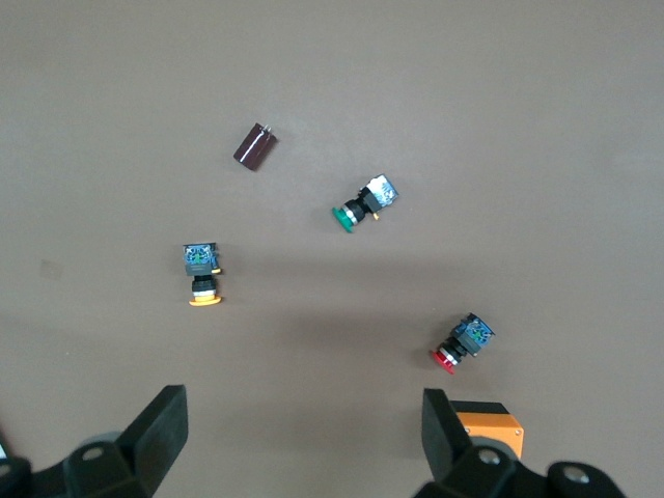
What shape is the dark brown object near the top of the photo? It is shaped like a short cylinder.
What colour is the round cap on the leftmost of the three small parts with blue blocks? Yellow
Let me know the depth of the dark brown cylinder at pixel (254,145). Approx. 48.2 centimeters.
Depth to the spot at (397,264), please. Approx. 52.5 centimeters.
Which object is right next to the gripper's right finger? An orange and black object is right next to the gripper's right finger.
